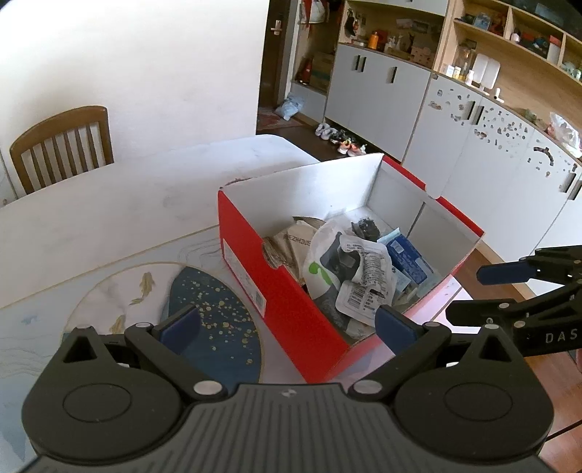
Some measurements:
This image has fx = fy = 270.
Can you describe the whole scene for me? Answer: An open red box with a white inside sits on a white table, holding several packets and bags. A round mat lies beside it, partly hidden by the black gripper, and a wooden chair stands at the left. Behind the table are white cabinets with dark handles, open wooden shelves and some shoes on the floor.
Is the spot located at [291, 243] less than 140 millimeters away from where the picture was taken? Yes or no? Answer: no
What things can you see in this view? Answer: Box, packets, table, round mat, wooden chair, cabinets, shoes, black gripper
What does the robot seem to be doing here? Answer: Possibly sorting or picking packets from a box
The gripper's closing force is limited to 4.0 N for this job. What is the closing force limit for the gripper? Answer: The closing force limit is 4.0 N.
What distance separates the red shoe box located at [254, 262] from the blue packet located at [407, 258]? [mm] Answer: 202 millimeters
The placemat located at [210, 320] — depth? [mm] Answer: 283 millimeters
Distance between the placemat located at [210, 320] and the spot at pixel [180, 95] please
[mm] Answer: 1083 millimeters
